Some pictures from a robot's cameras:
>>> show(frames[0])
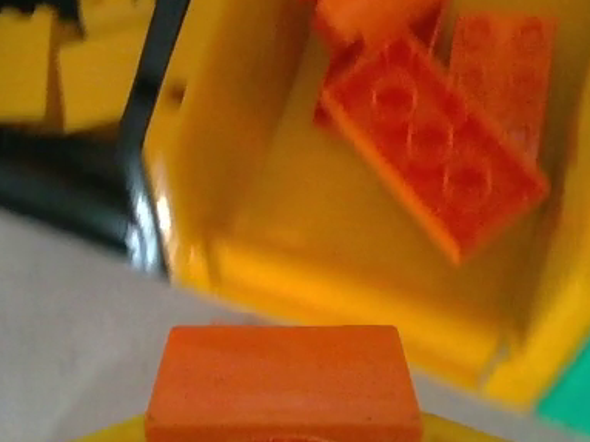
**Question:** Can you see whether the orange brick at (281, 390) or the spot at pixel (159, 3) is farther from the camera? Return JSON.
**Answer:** {"value": "spot at pixel (159, 3)"}

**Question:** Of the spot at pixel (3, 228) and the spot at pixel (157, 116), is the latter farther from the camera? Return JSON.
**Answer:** {"value": false}

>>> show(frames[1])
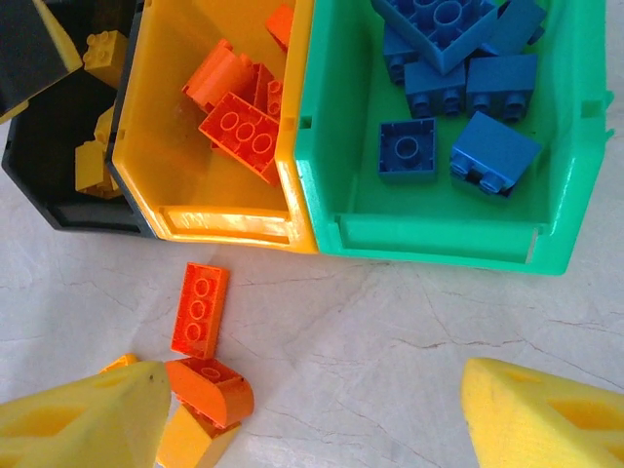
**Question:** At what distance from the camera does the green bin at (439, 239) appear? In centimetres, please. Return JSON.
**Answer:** {"value_cm": 18.6}

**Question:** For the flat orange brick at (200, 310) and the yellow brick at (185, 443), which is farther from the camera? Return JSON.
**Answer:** {"value": "flat orange brick"}

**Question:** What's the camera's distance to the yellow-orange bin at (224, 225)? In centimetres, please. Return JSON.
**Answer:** {"value_cm": 23.7}

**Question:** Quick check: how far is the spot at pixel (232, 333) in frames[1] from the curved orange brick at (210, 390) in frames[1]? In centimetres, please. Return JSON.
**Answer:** {"value_cm": 4.5}

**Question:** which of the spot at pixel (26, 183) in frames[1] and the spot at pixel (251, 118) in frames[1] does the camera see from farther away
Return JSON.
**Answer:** {"value": "spot at pixel (26, 183) in frames[1]"}

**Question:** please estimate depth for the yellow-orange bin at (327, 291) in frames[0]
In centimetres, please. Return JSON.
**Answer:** {"value_cm": 18.3}

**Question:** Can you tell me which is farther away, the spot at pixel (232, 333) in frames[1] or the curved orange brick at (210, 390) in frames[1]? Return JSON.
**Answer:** {"value": "spot at pixel (232, 333) in frames[1]"}

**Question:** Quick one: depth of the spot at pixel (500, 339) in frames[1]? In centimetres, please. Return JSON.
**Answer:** {"value_cm": 20.4}

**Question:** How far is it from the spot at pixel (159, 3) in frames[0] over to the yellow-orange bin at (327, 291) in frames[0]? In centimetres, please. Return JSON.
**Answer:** {"value_cm": 9.5}

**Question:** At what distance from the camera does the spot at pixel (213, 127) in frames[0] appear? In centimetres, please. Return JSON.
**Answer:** {"value_cm": 17.4}

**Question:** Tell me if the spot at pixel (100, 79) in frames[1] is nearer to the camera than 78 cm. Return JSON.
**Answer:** {"value": true}

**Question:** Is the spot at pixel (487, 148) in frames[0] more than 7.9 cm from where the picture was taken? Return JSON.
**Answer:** {"value": true}

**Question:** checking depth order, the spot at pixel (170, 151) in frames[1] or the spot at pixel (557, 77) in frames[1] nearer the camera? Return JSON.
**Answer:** {"value": "spot at pixel (557, 77) in frames[1]"}

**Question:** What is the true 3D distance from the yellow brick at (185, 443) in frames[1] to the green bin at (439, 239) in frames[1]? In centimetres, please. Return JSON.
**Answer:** {"value_cm": 19.4}

